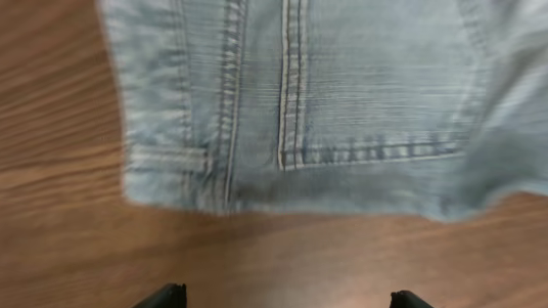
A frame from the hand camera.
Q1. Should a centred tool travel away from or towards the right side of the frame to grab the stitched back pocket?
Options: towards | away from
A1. towards

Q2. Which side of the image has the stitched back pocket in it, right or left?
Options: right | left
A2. right

